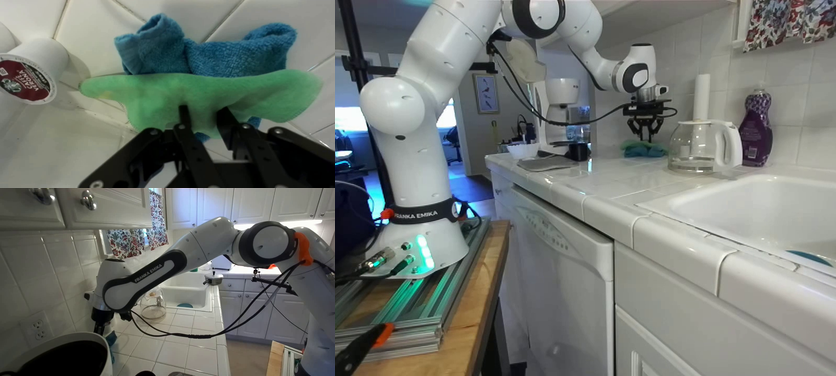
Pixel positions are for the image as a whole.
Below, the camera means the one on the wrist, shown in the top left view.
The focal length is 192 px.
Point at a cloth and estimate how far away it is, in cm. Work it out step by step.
Pixel: (214, 59)
Opposite edges: (114, 43), (290, 47)
Span in pixels = √((290 - 114)² + (47 - 43)²) = 176 px
Actual span ≈ 14.0 cm
Depth = focal length × actual span / span in pixels = 192 × 14.0 / 176 = 15.3 cm
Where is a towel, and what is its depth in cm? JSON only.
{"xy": [198, 94], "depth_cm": 14.8}
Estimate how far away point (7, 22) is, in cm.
16.4
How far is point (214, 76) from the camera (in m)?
0.161
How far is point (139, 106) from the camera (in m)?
0.171
